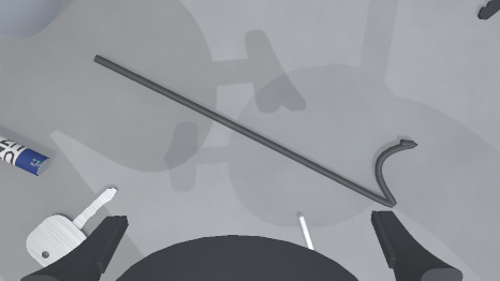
* **fingertip-to-battery distance:** 132 millimetres
* **the key located at column 62, row 232 depth (from camera):** 195 millimetres
* **forward reach from the jaw tips to the surface at column 470, row 149:** 66 millimetres
